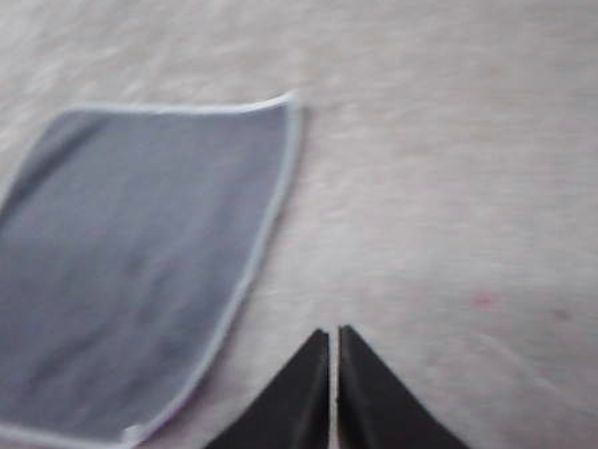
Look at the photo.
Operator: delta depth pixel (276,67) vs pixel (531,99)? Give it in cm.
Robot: 9.6
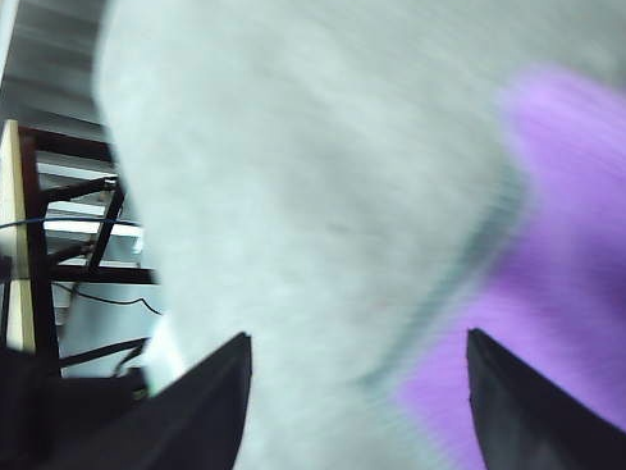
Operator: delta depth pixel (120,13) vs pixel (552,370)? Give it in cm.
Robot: 43.0
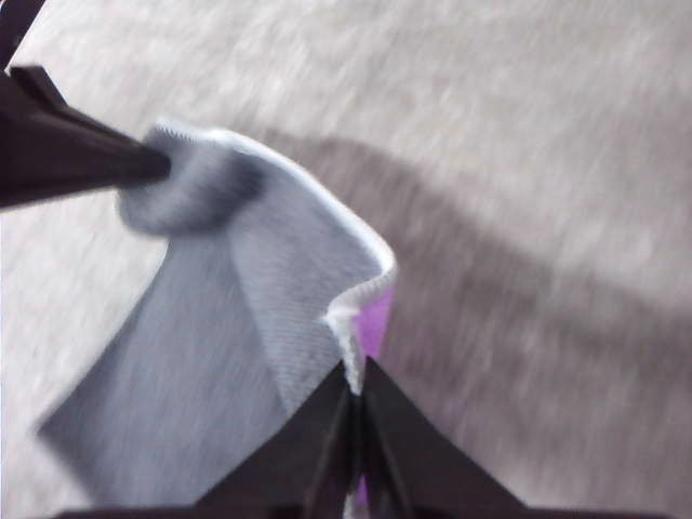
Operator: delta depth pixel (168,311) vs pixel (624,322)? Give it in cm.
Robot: 12.6
